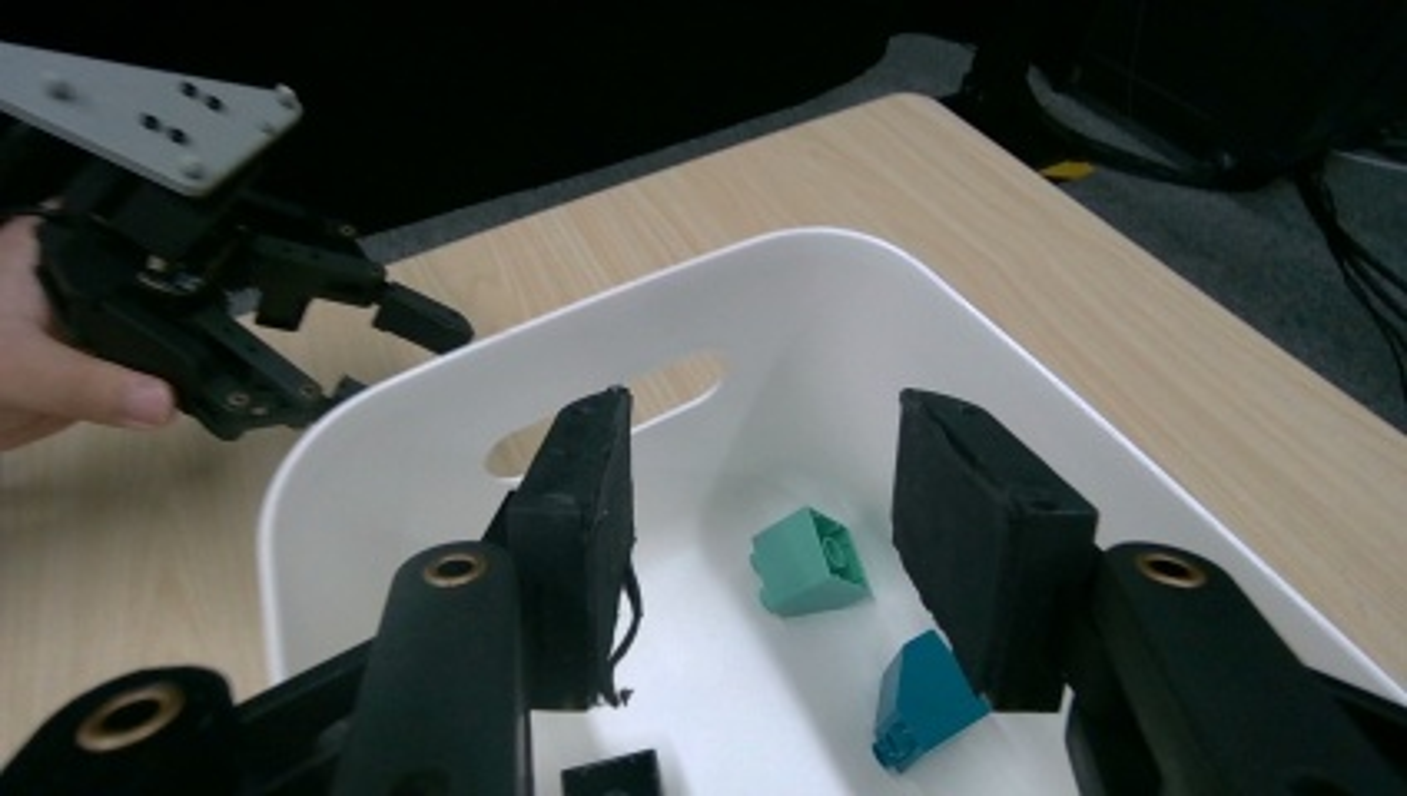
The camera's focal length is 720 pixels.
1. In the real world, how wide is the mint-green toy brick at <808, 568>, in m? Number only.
0.039
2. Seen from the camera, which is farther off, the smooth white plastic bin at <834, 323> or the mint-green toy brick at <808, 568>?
mint-green toy brick
